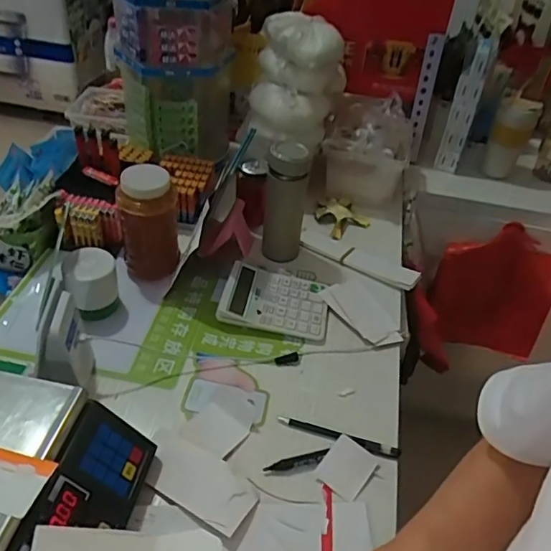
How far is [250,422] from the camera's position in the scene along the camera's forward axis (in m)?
0.679

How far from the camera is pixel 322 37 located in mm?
825

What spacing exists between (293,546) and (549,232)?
88.7cm

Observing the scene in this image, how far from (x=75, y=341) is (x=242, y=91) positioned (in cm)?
63.0

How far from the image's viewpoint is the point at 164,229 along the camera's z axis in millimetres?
803

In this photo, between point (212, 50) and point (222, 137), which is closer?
point (212, 50)

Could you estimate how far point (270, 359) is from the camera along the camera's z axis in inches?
29.77

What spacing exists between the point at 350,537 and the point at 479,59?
99.6 centimetres

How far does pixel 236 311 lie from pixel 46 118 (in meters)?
2.108

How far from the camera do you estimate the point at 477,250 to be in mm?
1194

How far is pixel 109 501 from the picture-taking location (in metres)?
0.543

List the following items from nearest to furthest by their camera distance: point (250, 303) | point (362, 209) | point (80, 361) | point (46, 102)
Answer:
1. point (80, 361)
2. point (250, 303)
3. point (362, 209)
4. point (46, 102)

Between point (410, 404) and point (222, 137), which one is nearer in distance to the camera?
point (222, 137)

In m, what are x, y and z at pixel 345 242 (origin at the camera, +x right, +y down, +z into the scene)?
(0.126, -0.059, 0.958)

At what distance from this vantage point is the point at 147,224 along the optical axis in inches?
31.02

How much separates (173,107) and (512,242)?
2.522 feet

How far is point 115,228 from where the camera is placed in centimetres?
87.1

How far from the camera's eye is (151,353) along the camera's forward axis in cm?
73.8

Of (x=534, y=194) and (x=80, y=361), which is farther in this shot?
(x=534, y=194)

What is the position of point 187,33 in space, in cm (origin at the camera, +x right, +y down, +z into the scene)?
(-13.9, -38.2, 83.9)

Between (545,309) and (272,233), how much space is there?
750 millimetres

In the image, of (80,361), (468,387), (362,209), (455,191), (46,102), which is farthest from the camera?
(46,102)

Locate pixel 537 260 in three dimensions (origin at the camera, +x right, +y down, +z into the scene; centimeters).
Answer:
(58.3, -3.3, 118.5)
